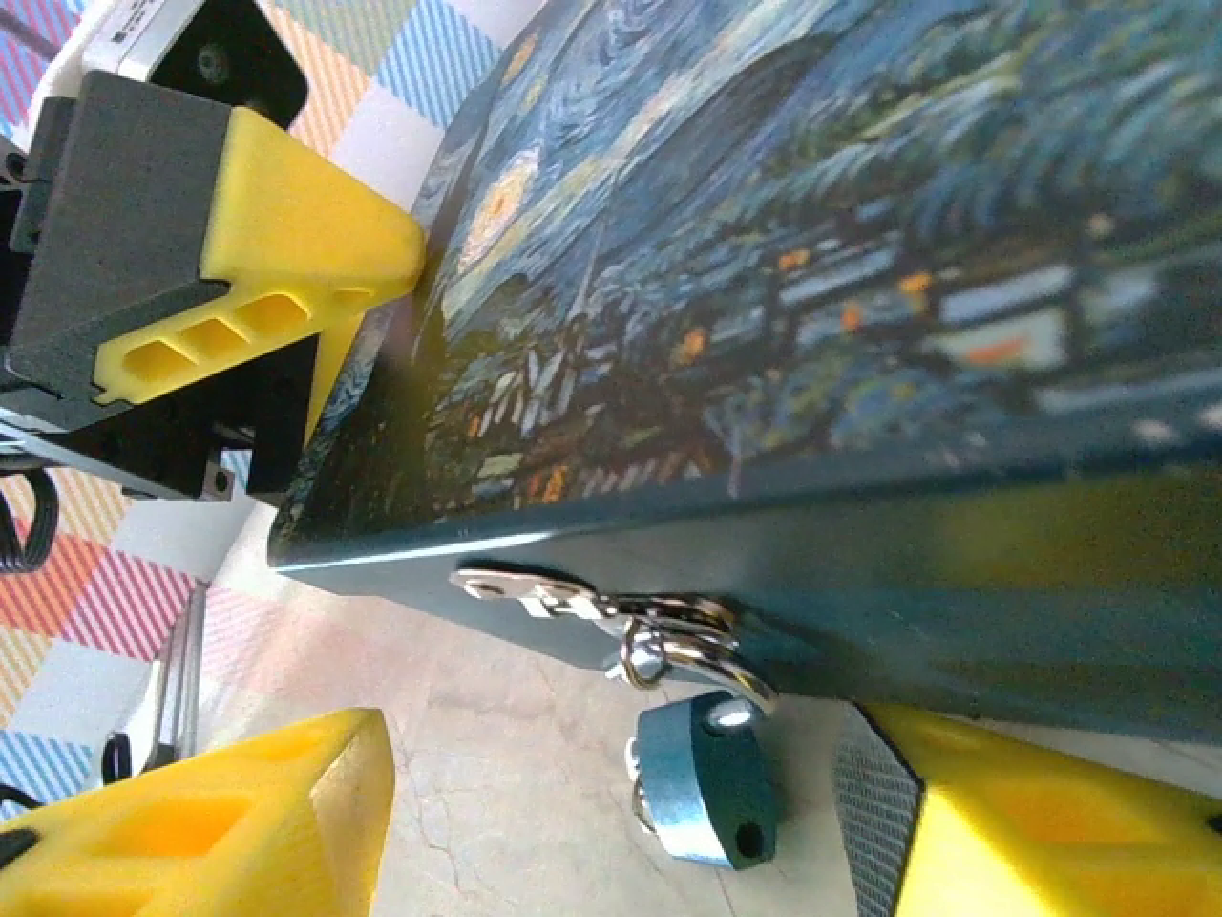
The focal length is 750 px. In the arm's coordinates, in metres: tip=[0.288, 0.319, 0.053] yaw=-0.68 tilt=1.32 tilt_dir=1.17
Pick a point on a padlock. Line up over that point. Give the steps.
Padlock: at (707, 801)
Where the gripper would land: (824, 819)
Error right in the picture ≈ -0.006 m
Error up in the picture ≈ 0.000 m
Picture right, in the arm's axes = (cos(yaw), sin(yaw)) = (cos(-0.68), sin(-0.68)) = (0.778, -0.629)
Picture up, in the arm's axes = (-sin(yaw), cos(yaw)) = (0.629, 0.778)
Move = error right * picture right + error up * picture up = -0.006 * (0.778, -0.629) + 0.000 * (0.629, 0.778) = (-0.005, 0.004) m
New position = tip + move = (0.288, 0.319) + (-0.005, 0.004) = (0.283, 0.323) m
Distance to move = sqrt((-0.005)^2 + 0.004^2) = 0.006 m
Lined up before the move (within 0.02 m)? 0.006 < 0.02, so yes
